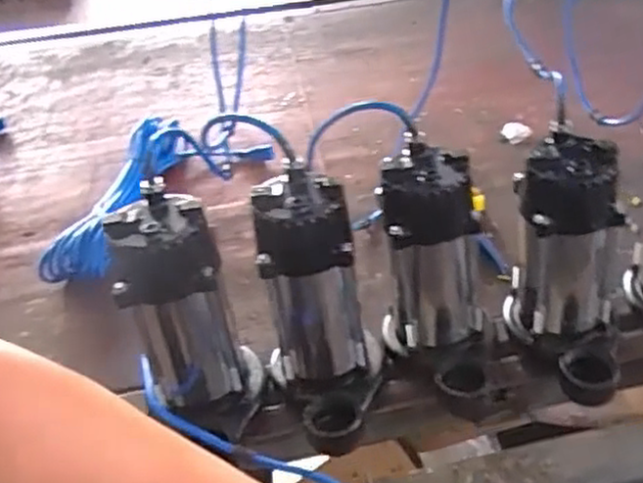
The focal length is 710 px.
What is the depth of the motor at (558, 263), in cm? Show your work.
Edges: (586, 136), (572, 401)
Physical size ≈ 26.4 cm
Size in pixels = √((586 - 572)² + (401 - 136)²) = 265 px
Distance = focal length · physical size / size in pixels = 710 · 26.4 / 265 = 70.7 cm
